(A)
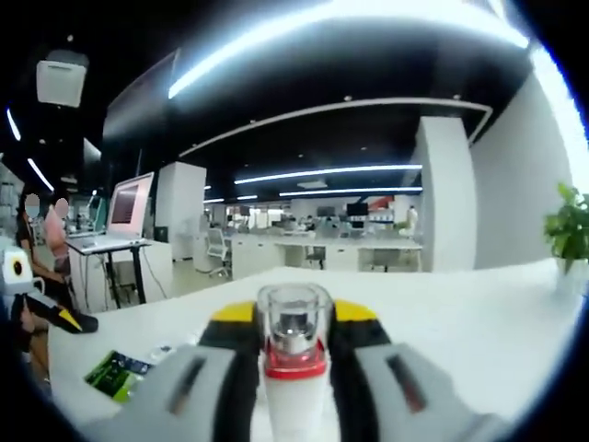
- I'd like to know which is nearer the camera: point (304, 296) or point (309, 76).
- point (304, 296)
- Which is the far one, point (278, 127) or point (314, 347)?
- point (278, 127)
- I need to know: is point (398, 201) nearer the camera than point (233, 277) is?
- no
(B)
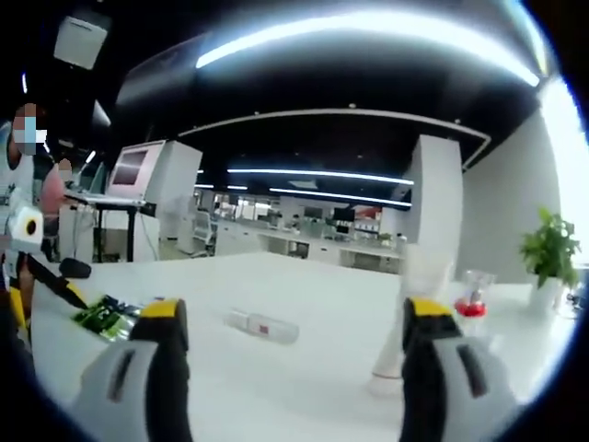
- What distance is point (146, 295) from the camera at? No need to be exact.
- 1 foot
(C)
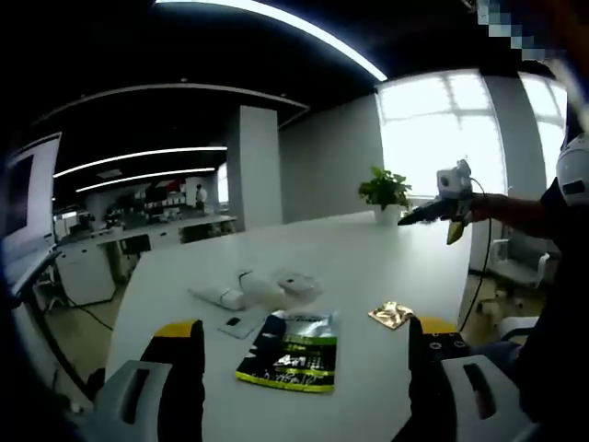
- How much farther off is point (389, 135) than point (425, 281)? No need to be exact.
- 6 feet
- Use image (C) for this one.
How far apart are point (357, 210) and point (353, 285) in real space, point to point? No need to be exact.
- 8 feet
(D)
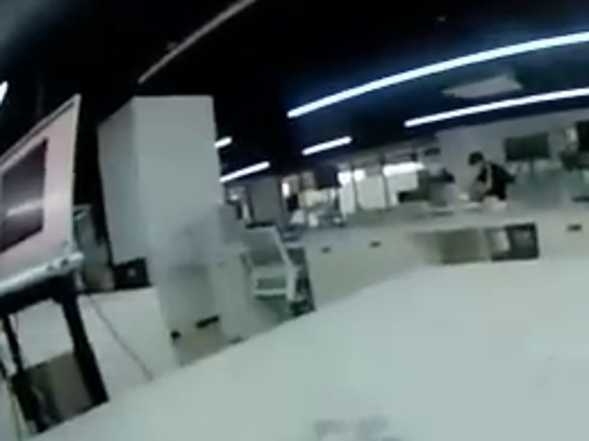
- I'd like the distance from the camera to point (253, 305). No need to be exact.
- 12 feet
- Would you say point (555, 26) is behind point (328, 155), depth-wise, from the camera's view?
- no
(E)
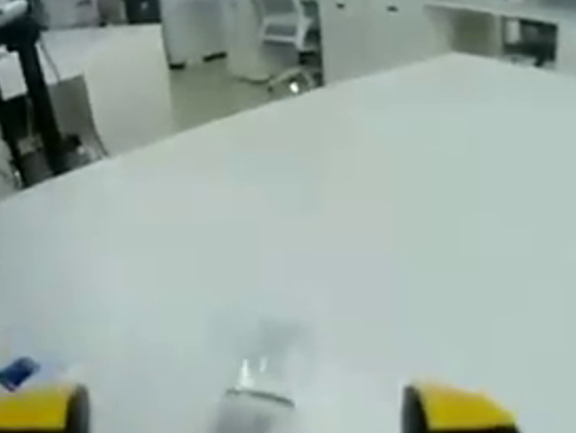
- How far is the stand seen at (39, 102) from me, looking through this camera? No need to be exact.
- 2 feet
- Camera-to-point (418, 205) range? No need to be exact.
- 1 foot
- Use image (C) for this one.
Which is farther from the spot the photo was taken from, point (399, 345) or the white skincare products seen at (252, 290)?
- the white skincare products seen at (252, 290)
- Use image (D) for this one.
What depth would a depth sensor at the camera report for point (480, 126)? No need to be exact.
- 16 feet
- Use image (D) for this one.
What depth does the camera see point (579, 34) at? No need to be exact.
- 11 feet
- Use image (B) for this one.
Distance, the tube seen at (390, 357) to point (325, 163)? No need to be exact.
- 15 feet
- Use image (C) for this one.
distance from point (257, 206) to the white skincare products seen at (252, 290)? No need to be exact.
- 9 feet
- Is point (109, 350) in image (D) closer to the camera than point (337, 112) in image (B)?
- yes
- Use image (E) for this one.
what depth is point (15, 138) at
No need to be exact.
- 4 feet
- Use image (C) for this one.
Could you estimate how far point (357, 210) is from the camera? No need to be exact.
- 9 feet
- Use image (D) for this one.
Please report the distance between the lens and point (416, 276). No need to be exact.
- 3 feet
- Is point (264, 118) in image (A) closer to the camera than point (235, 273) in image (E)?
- no
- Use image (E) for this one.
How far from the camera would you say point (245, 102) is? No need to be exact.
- 10 feet
